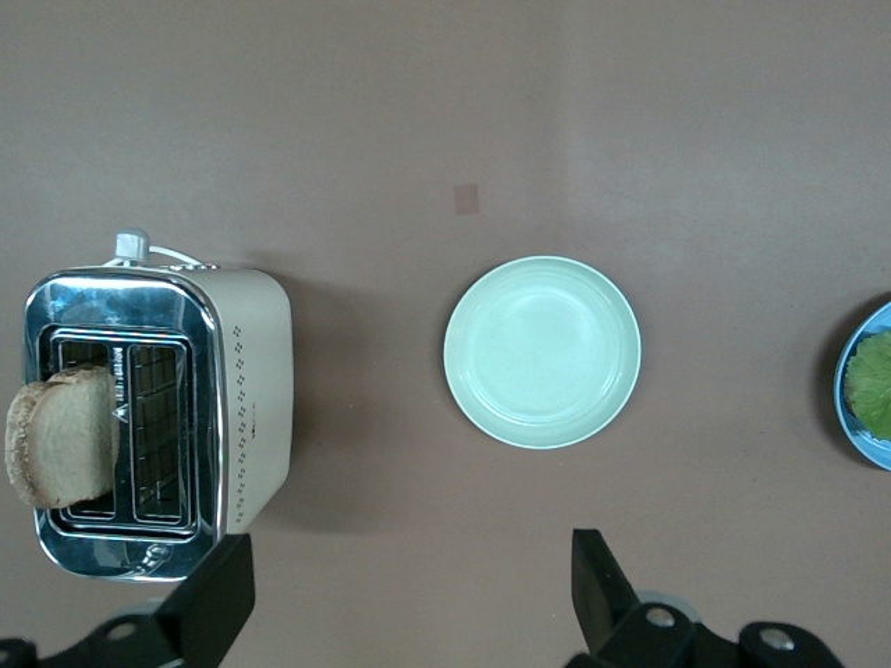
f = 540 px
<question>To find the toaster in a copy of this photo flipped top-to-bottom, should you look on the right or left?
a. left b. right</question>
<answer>a</answer>
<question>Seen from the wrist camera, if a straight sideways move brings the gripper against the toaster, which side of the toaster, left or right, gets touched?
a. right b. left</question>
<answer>a</answer>
